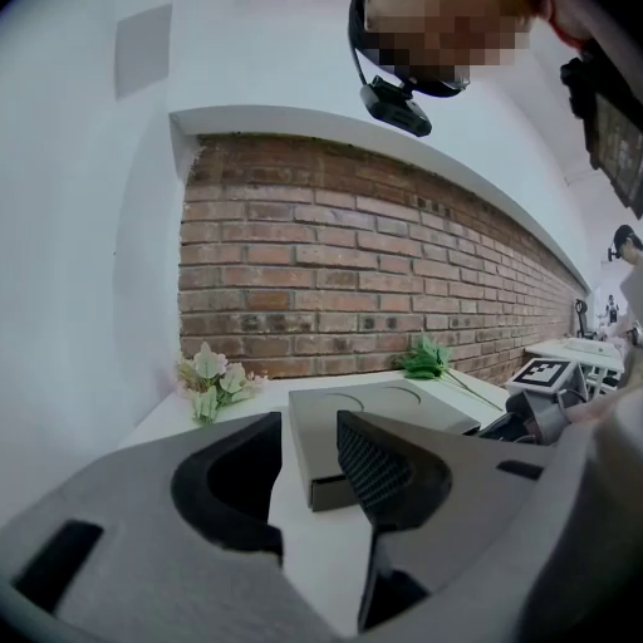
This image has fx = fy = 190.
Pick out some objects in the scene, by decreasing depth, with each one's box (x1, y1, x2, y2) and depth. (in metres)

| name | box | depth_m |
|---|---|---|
| green leafy plant | [396, 335, 504, 412] | 0.465 |
| green leafy plant | [176, 343, 267, 424] | 0.328 |
| gray cardboard box | [289, 381, 480, 511] | 0.256 |

